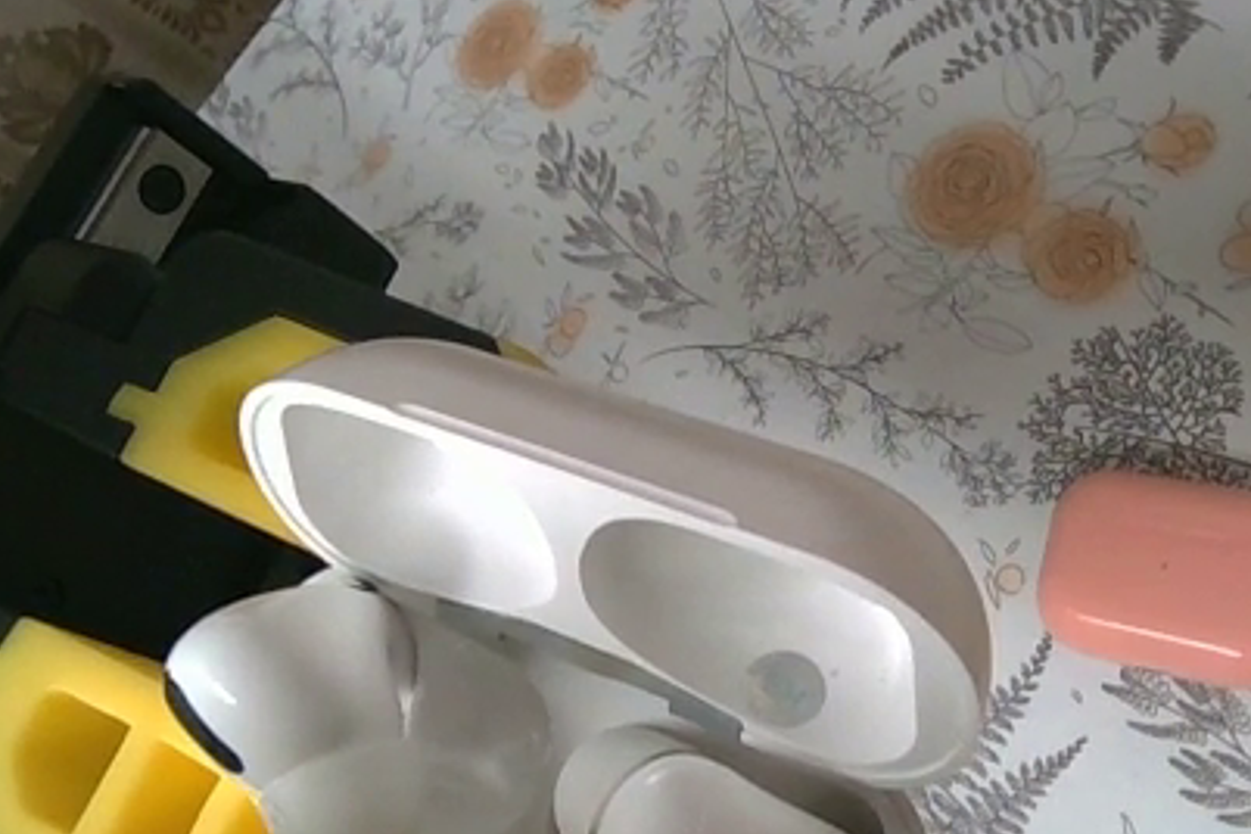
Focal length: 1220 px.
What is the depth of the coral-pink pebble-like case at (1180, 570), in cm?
27.5
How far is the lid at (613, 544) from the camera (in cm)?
9.0
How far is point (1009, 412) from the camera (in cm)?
32.4
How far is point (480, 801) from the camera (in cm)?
9.8
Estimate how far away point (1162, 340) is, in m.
0.310
